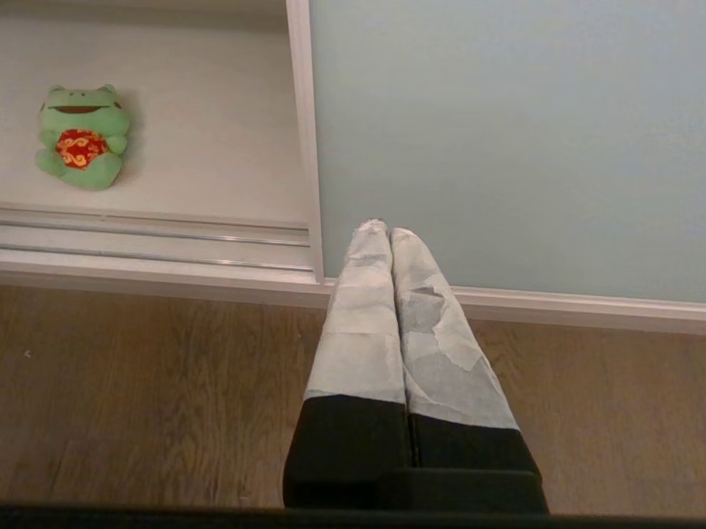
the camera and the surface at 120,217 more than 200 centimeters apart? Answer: no
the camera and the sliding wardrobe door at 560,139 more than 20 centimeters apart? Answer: yes
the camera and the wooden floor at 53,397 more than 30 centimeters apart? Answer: yes
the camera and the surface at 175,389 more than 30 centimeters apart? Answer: yes
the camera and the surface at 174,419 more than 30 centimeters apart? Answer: yes
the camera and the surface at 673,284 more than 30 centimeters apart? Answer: yes
